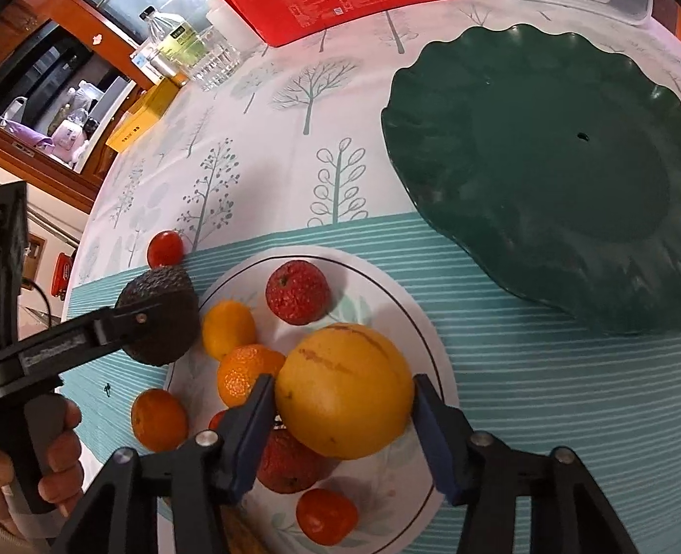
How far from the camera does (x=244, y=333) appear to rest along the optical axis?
15.2 centimetres

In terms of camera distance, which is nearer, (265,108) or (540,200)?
(540,200)

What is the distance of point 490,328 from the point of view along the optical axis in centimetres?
12.2

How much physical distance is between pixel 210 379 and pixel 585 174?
0.851ft

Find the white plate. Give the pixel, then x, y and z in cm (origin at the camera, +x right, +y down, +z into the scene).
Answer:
(433,352), at (4.3, 3.4, 12.9)

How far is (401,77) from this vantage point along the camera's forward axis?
163 mm

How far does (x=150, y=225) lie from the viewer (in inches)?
11.07

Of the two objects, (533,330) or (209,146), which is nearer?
(533,330)

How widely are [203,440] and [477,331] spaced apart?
117mm

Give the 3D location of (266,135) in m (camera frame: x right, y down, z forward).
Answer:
(-0.066, -0.127, 0.240)

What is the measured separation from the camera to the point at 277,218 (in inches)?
7.74

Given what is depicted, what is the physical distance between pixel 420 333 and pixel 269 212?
0.131 m

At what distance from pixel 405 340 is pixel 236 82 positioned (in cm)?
39.3

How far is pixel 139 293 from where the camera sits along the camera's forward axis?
0.519 feet

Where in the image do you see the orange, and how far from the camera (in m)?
[345, 390], 0.091 m

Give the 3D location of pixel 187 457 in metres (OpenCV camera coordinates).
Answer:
(-0.040, 0.046, 0.059)

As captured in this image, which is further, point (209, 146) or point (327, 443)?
point (209, 146)

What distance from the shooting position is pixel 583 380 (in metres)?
0.095

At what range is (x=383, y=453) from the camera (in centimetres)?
12.2
